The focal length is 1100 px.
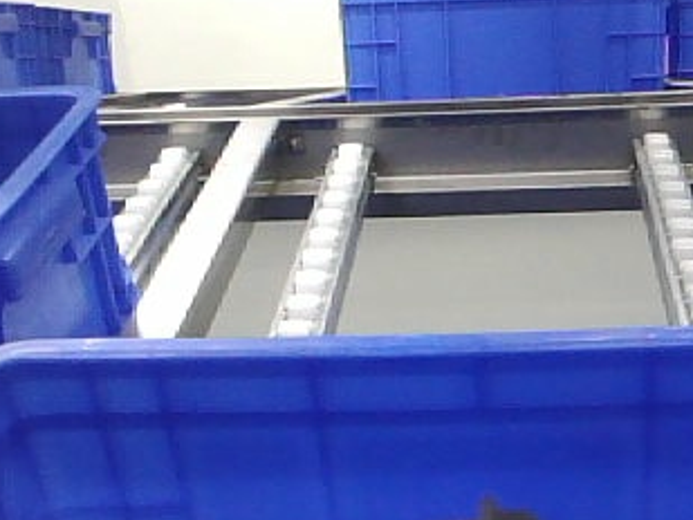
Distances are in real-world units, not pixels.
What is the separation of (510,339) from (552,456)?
0.189 ft

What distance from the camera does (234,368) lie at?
0.464 metres

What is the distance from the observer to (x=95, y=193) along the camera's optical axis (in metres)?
0.755

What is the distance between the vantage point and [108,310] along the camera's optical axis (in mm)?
771

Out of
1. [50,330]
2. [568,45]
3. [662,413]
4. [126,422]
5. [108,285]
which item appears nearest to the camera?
[662,413]

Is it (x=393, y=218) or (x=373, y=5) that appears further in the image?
(x=373, y=5)

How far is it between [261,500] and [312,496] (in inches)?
0.92

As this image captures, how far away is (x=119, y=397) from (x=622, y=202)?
718 millimetres

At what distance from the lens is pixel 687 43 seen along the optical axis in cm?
176.4

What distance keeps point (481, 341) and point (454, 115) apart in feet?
2.230

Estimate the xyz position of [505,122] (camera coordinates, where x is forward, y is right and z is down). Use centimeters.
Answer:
(109.9, 15.9, -13.8)

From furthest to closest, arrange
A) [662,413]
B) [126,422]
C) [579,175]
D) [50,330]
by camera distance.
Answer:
[579,175], [50,330], [126,422], [662,413]

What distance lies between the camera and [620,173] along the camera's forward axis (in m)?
1.098

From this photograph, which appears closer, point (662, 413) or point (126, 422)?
point (662, 413)

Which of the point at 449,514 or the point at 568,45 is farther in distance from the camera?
the point at 568,45

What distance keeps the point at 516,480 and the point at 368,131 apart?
0.687m

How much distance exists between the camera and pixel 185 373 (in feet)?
1.534

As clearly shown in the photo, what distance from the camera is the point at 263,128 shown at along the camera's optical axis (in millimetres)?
1119

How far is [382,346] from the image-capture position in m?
0.455

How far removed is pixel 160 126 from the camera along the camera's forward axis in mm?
1150

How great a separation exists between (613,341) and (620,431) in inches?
1.67

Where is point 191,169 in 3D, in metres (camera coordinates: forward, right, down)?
(1.107, -0.150, -0.088)

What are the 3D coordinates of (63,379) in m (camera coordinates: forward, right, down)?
(0.477, -0.117, 0.050)
